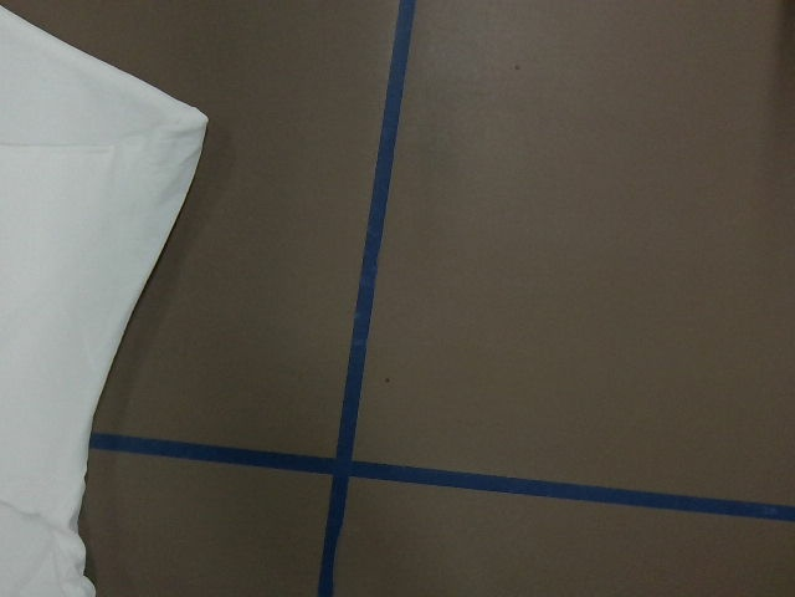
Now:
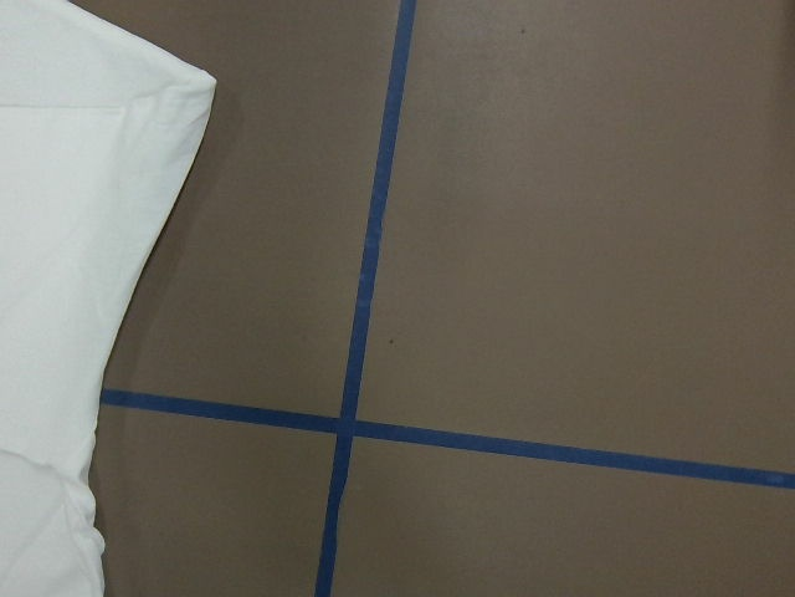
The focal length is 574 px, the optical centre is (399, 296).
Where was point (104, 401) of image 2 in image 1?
[94, 446]
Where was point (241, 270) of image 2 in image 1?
[234, 310]
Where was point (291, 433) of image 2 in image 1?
[286, 476]
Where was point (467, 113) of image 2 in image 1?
[462, 150]
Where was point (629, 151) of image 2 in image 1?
[623, 187]
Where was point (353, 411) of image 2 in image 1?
[349, 451]
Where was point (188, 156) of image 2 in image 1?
[179, 195]
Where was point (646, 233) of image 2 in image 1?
[641, 268]
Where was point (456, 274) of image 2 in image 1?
[452, 311]
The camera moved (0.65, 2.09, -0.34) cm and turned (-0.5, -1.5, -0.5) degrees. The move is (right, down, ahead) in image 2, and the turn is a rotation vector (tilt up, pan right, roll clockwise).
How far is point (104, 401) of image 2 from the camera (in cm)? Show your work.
Same point in image 1: (94, 446)
Lens distortion: small
Without the rotation = (94, 446) rotated by (0.5, 1.5, 0.5) degrees = (112, 436)
Disparity in y = 436 - 401 = 35 px
Pixels from centre = 436 - 296 = 140 px
Depth = (focal length * move down - pixels from centre * move ahead) / disparity = (574 * 2.09 - 140 * (-0.34)) / 35 = (1199.66 - (-47.6)) / 35 = 1247.26 / 35 = 35.6 cm
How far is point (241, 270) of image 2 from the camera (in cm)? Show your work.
Same point in image 1: (234, 310)
Lens distortion: small
Without the rotation = (234, 310) rotated by (0.5, 1.5, 0.5) degrees = (250, 304)
Disparity in y = 304 - 270 = 34 px
Pixels from centre = 304 - 296 = 8 px
Depth = (focal length * move down - pixels from centre * move ahead) / disparity = (574 * 2.09 - 8 * (-0.34)) / 34 = (1199.66 - (-2.72)) / 34 = 1202.38 / 34 = 35.4 cm
